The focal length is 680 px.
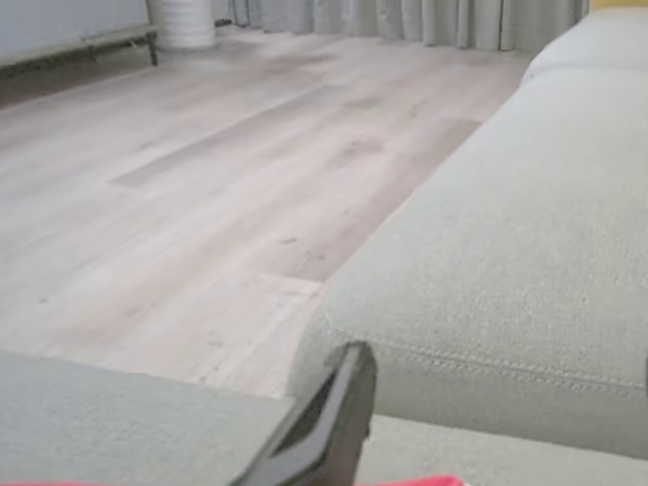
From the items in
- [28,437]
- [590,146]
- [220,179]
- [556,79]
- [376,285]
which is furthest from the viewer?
[220,179]

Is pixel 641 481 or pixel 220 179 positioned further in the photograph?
pixel 220 179

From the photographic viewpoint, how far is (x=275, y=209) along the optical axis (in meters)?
1.65

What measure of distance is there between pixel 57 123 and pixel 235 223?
104.3 cm

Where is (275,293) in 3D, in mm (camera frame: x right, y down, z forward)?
(-83, 94, 1290)

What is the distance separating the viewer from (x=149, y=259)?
1.46 meters

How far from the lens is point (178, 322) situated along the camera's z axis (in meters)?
1.23

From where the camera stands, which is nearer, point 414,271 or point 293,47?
point 414,271

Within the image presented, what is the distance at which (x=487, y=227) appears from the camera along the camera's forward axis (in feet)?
2.04

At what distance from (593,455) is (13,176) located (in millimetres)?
1829

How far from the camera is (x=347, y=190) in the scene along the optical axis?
1.74m

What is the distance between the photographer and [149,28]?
9.946 ft

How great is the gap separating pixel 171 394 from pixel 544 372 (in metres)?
0.25

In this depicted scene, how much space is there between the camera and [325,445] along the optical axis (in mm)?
87

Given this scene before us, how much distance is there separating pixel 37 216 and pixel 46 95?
45.85 inches

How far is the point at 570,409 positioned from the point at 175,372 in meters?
0.76

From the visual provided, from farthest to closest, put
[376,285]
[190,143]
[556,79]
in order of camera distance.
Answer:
[190,143]
[556,79]
[376,285]

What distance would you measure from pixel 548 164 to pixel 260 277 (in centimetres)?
72.0

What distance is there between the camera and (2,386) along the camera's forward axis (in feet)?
1.47

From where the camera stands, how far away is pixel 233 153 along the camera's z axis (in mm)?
2044

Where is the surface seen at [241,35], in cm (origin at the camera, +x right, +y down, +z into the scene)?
(-39.3, -105.5, 379.0)

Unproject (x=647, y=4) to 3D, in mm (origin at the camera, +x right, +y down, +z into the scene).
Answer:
(1153, -877, 2334)

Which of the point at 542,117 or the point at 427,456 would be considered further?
the point at 542,117
